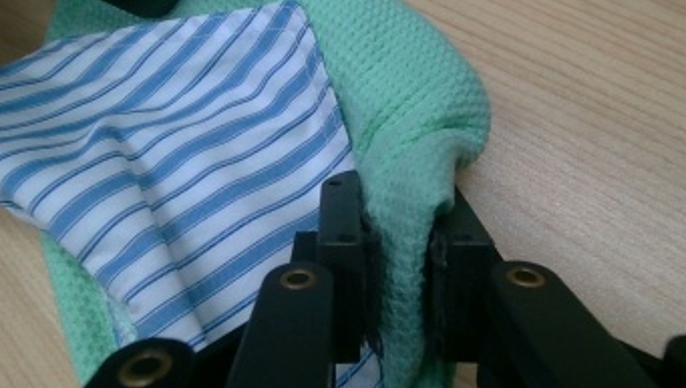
camera-to-surface at (x=43, y=306) distance - 12.4 centimetres
the striped cloth at (x=163, y=167) depth from viewpoint - 10.2 centimetres
the green cloth at (x=415, y=101) depth from viewpoint - 8.8 centimetres
